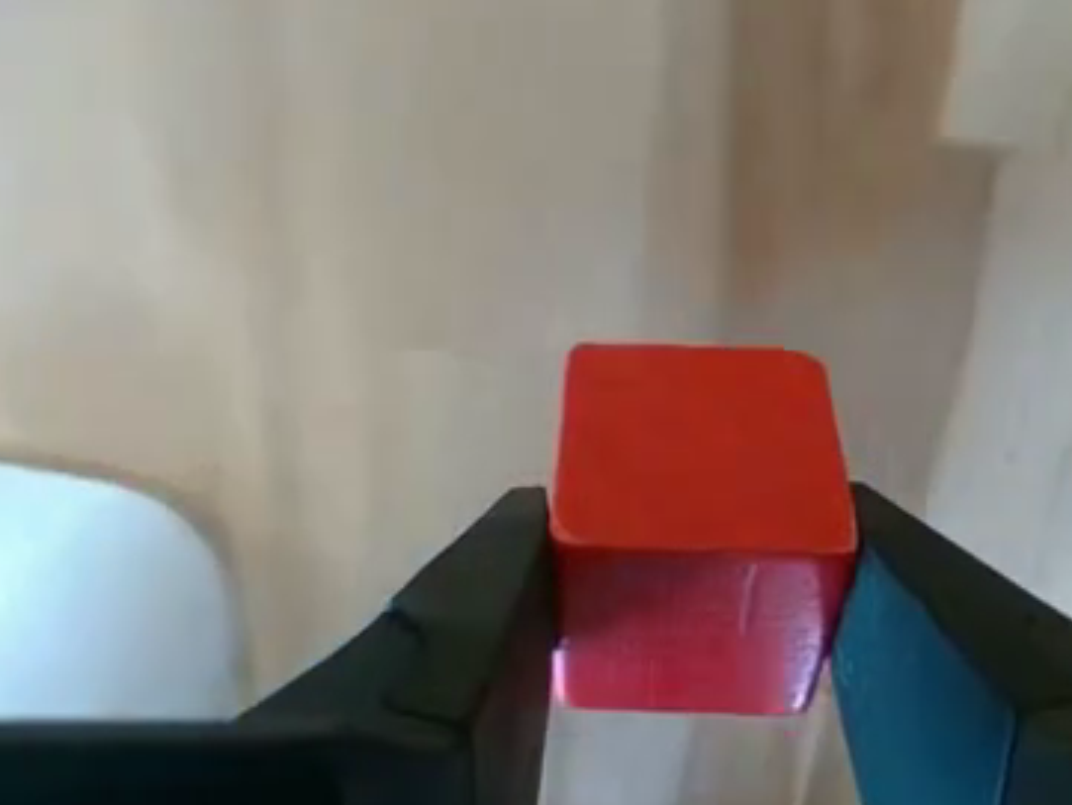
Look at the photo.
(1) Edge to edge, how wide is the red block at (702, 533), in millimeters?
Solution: 28 mm
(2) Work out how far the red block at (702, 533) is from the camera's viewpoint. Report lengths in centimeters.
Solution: 8.9 cm
